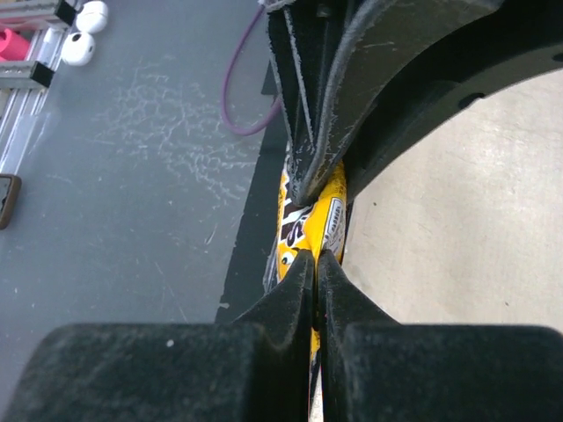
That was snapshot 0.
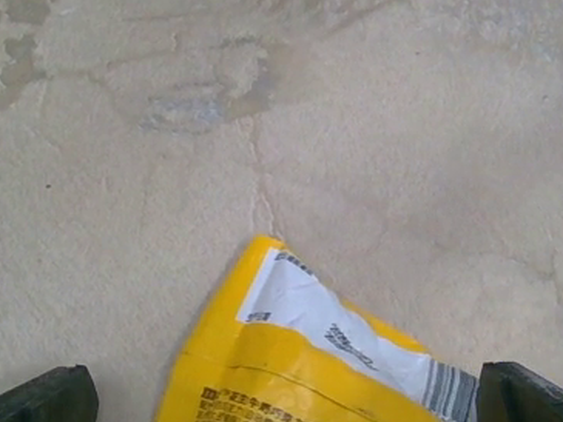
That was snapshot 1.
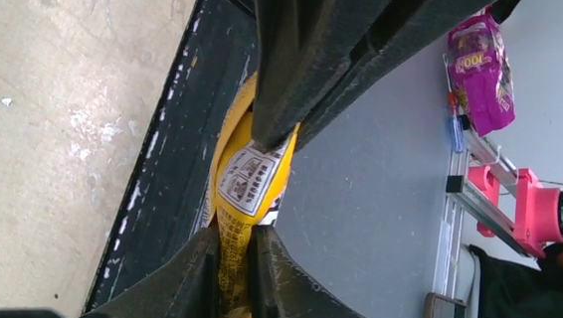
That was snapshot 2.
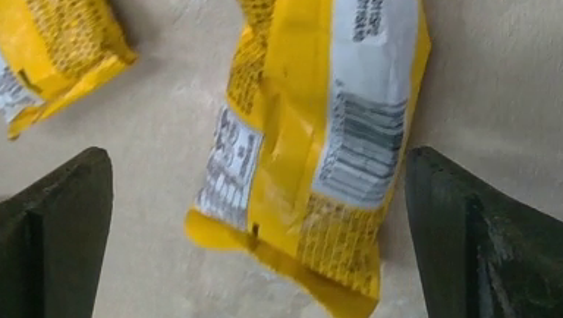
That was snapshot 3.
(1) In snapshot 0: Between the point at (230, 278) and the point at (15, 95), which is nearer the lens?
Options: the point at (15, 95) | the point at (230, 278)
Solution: the point at (230, 278)
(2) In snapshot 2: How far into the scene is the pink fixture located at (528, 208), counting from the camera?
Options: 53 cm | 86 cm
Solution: 86 cm
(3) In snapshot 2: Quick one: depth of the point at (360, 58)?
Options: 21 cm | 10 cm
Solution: 10 cm
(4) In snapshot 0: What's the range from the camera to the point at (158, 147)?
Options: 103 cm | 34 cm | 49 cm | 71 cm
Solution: 49 cm
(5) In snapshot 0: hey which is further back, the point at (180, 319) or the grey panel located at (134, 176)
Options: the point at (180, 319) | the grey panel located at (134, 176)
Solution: the grey panel located at (134, 176)
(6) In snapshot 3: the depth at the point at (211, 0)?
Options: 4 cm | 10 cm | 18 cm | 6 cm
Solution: 18 cm
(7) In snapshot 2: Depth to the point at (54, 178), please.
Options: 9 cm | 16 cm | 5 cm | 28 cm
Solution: 28 cm
